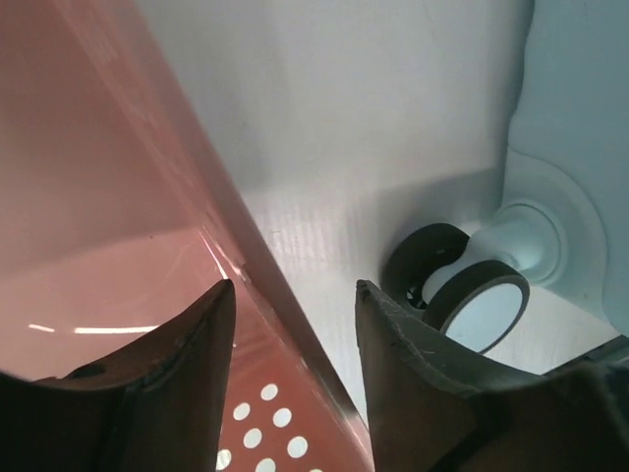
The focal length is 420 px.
Prompt: Give a pixel on a luggage wheel, and its distance along the optical axis in centimeters.
Response: (470, 305), 18.7cm

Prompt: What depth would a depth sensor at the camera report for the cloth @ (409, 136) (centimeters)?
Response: Not found

Prompt: So how far away from us is the pink basket @ (28, 147) in this picture (centimeters)?
Response: 13.5cm

